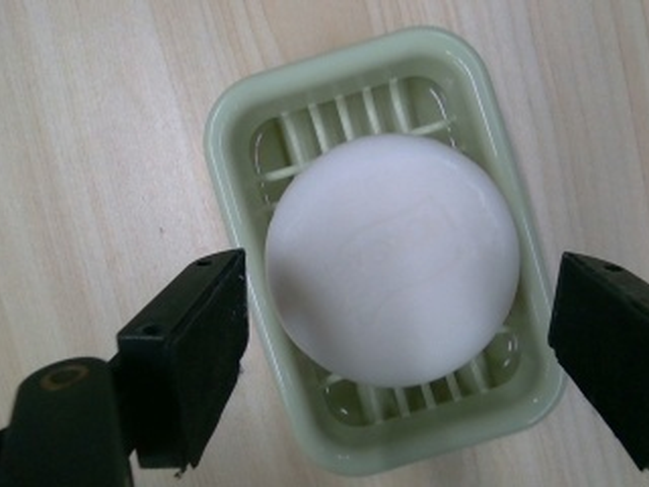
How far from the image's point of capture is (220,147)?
0.421 feet

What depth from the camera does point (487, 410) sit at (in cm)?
12.9

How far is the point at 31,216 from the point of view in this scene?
0.169 m

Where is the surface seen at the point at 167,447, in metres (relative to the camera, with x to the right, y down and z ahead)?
(-0.022, 0.028, 0.063)

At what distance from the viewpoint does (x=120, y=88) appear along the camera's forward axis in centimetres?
16.4

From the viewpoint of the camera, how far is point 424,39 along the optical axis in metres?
0.121

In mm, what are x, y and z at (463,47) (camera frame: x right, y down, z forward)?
(39, -55, 120)

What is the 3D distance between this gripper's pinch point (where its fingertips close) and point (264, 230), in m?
0.041

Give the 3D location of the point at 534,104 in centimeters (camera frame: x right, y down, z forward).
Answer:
(7.5, -5.0, 15.1)

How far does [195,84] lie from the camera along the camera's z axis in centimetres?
16.1

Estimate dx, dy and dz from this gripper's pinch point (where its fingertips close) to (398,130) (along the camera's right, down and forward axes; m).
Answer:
(0.008, -0.044, 0.035)

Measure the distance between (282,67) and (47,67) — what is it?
9.8cm

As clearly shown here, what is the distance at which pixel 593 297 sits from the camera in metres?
0.075

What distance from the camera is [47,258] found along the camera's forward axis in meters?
0.169

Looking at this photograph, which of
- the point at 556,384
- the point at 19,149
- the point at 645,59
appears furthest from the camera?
the point at 19,149

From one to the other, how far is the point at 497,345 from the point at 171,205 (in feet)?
0.406

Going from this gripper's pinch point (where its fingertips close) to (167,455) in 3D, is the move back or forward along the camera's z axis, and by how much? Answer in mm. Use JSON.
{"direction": "back", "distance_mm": 48}

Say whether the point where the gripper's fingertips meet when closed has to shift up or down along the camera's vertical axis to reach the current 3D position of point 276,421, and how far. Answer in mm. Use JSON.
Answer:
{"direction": "down", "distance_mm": 59}

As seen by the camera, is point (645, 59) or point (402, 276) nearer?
point (402, 276)

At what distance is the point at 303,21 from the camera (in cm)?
15.7

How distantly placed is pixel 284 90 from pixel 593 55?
0.111 metres

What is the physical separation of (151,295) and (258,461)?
0.073m

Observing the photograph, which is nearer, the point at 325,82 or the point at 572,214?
the point at 325,82

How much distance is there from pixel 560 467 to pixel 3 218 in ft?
0.741

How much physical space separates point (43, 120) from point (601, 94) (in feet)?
0.659

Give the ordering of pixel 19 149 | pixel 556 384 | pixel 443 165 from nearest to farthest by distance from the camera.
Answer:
pixel 443 165, pixel 556 384, pixel 19 149
